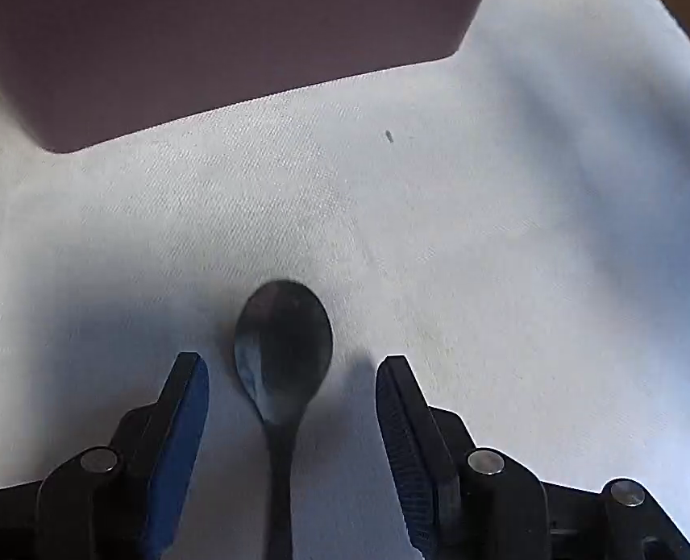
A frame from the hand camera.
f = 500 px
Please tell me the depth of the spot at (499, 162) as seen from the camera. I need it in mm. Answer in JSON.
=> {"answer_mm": 173}
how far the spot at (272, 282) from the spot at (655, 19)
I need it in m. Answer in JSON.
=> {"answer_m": 0.263}
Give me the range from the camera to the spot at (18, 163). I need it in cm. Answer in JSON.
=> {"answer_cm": 14.6}
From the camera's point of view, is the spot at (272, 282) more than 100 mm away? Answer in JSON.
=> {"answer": true}
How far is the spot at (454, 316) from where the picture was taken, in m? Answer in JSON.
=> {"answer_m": 0.153}
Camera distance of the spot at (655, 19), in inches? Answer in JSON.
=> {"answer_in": 8.6}
